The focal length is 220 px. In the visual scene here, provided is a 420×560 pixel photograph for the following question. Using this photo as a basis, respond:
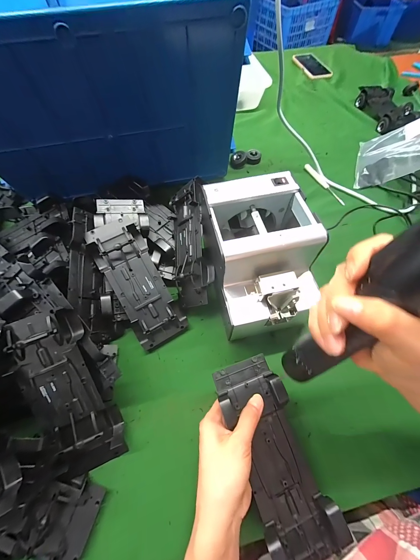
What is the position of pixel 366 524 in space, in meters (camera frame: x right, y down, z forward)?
(0.210, 0.329, 0.301)

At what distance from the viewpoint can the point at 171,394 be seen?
31.3cm

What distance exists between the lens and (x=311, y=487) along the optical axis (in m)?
0.243

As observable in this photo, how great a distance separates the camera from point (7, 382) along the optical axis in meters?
0.238

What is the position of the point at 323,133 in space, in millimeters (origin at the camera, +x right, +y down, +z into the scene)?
(303, -391, 597)

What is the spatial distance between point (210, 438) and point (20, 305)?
10.27 inches

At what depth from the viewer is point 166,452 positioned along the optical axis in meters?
0.285

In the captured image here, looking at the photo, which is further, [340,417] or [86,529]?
[340,417]

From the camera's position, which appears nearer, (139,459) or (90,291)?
(139,459)

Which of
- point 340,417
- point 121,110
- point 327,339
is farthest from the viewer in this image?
point 121,110

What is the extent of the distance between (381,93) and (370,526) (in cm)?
95.7

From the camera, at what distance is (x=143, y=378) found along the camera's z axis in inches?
12.54

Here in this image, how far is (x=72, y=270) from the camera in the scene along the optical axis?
12.58 inches

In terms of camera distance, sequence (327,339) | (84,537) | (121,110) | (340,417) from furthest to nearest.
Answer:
(121,110) > (340,417) > (84,537) > (327,339)

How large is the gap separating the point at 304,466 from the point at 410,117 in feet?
2.610

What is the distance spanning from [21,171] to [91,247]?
19.3 centimetres

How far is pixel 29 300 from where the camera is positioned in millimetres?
260

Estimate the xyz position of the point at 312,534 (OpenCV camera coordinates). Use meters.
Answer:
(0.105, 0.259, 0.228)

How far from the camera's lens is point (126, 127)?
35.0cm

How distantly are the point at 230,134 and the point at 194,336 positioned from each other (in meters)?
0.361

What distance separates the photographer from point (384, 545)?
230 millimetres

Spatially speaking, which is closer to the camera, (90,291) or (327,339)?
(327,339)

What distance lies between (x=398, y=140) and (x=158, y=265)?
560 millimetres
